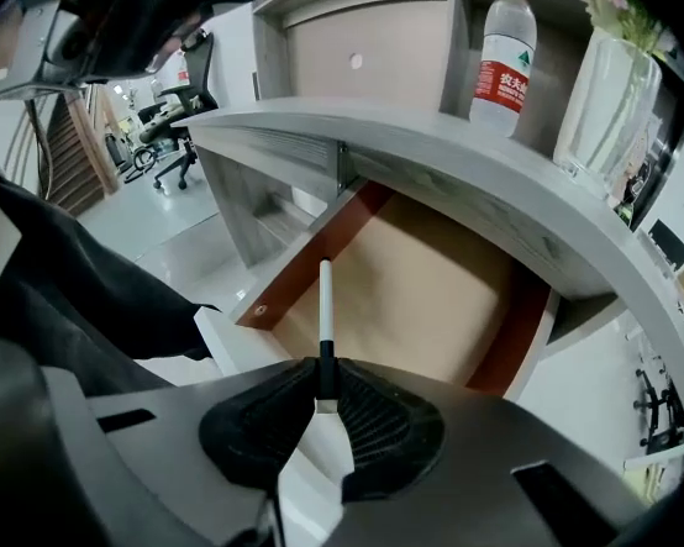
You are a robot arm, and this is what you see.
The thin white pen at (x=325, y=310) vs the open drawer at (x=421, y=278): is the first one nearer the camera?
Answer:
yes
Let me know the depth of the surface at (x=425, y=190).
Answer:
12.1 centimeters
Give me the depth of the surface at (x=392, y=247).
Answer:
18.5 centimeters
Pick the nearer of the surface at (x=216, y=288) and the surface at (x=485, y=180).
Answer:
the surface at (x=485, y=180)
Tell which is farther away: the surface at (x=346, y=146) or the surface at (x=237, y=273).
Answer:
the surface at (x=237, y=273)
